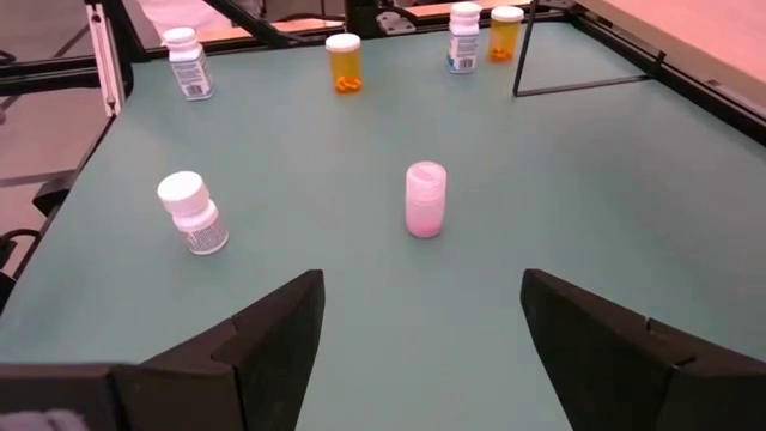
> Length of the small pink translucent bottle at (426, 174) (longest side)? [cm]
Approx. 6.6 cm.
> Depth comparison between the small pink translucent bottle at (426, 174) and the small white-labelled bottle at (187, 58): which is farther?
The small white-labelled bottle.
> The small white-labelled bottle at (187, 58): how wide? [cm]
Approx. 4.5 cm.
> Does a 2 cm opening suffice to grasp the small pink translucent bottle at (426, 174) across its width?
Nope.
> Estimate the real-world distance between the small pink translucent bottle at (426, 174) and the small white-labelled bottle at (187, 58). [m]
Approx. 0.384 m.
